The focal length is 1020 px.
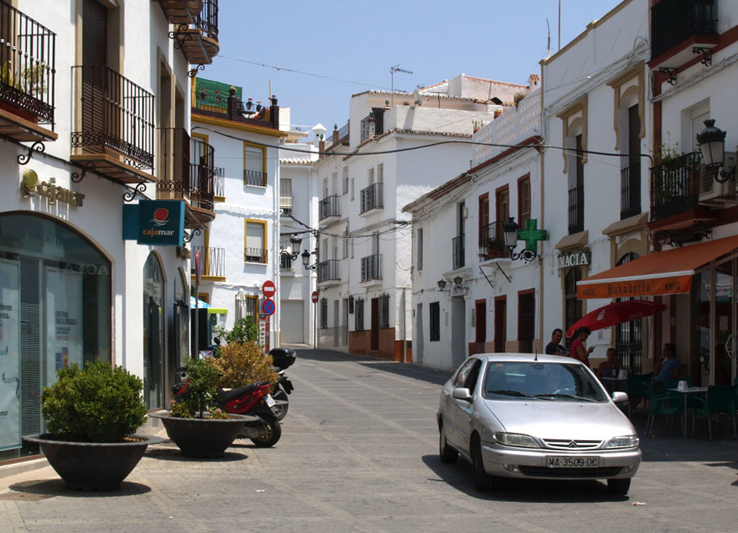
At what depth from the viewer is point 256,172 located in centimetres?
4517

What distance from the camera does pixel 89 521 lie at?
29.2ft

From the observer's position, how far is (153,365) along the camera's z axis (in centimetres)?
1796

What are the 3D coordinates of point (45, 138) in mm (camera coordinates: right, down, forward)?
(-3650, -1445, 11562)

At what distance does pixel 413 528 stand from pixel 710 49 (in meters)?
13.5

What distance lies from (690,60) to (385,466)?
36.8 feet

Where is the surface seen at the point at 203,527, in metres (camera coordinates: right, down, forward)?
(-1.44, 2.27, 8.90)

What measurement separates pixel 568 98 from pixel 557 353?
9.15 m

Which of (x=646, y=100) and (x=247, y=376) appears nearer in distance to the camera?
(x=247, y=376)

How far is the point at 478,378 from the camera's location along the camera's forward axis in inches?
482

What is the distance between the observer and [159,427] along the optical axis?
683 inches

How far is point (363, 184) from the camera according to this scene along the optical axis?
167 ft

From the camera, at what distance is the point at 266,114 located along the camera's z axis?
46.1 m

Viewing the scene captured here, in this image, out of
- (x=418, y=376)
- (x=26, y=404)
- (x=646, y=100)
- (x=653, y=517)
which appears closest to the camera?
(x=653, y=517)

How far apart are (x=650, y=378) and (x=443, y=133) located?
94.1ft

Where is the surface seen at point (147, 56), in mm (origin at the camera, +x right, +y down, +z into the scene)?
(-3600, -3420, 16622)

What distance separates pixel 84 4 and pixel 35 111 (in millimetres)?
3420

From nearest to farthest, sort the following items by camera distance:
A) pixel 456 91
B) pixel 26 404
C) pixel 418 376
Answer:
pixel 26 404, pixel 418 376, pixel 456 91

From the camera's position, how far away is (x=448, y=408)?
13172 millimetres

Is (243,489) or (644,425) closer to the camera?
(243,489)

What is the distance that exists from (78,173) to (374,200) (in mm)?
35063

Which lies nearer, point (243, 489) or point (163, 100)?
point (243, 489)

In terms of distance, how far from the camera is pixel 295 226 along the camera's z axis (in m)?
63.3
